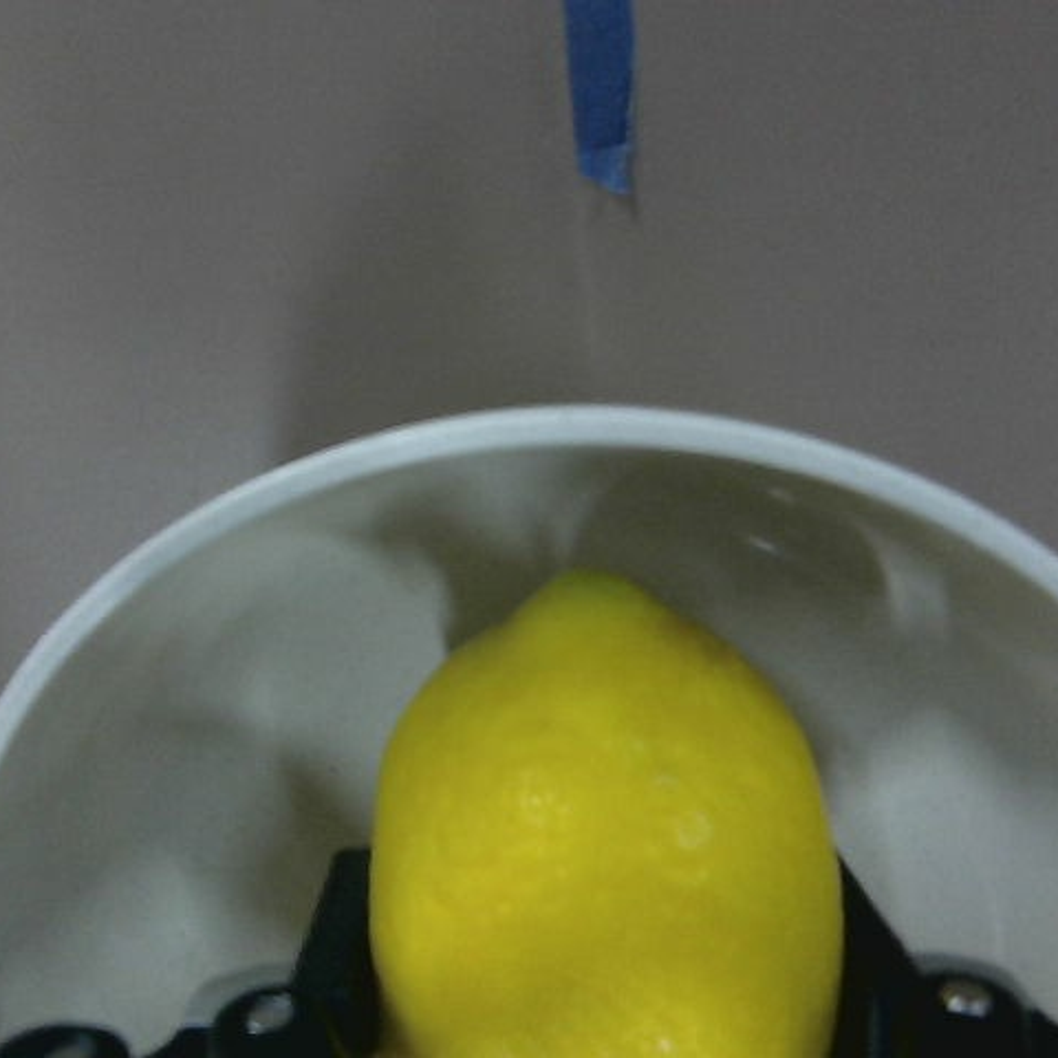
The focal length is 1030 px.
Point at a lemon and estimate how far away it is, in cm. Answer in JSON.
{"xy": [607, 871], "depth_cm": 11.3}
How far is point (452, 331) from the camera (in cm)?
16.4
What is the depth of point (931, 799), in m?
0.169
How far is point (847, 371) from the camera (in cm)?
16.2
